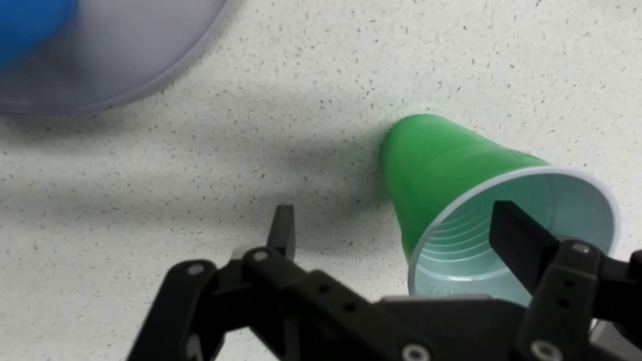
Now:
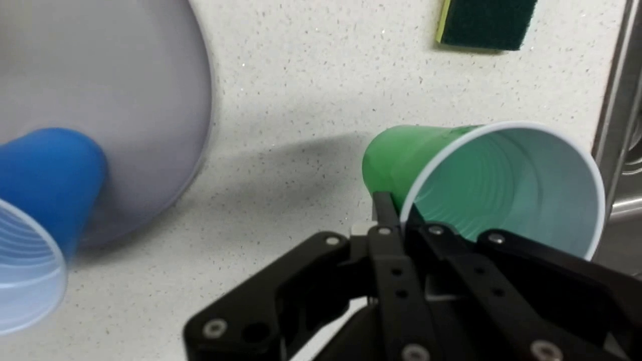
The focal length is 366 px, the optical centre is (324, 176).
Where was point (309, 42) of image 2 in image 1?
out of view
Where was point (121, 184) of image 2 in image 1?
[92, 36]
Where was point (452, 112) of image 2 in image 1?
[560, 61]
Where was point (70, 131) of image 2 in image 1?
out of view
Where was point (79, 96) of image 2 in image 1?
out of view
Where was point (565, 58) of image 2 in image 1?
out of view
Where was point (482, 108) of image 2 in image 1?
[598, 66]
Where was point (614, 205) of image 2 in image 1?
out of view
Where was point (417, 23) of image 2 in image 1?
out of view
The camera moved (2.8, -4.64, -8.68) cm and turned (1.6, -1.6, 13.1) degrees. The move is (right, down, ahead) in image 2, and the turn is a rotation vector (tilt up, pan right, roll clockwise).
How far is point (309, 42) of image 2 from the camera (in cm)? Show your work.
In image 1: out of view, so can't triangulate
Depth by eye ≈ 27.9 cm
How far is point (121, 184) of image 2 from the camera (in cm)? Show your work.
In image 1: (92, 36)
Lens distortion: small
Without the rotation = (92, 36) rotated by (-1.6, 1.6, -13.1) degrees = (84, 103)
Shift in y = 103 - 184 = -81 px
Pixels from centre = 103 - 176 = -73 px
Depth = (focal length · move down - pixels from centre · move ahead) / shift = (366 · (-4.64) - (-73) · (-8.68)) / (-81) = (-1698.24 - 633.64) / (-81) = -2331.88 / (-81) = 28.8 cm
